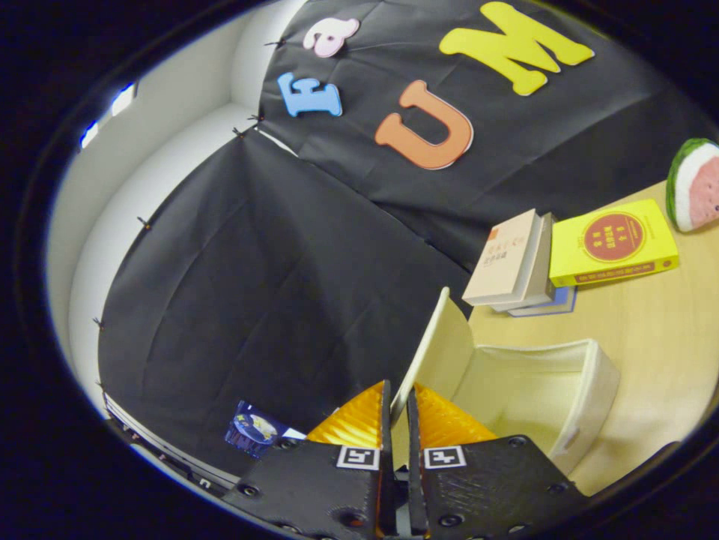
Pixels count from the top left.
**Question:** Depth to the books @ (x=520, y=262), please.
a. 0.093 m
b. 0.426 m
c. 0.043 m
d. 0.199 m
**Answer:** b

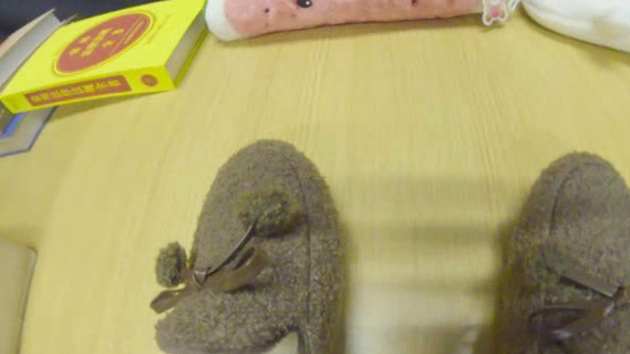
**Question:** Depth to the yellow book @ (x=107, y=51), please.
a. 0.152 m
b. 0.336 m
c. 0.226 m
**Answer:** b

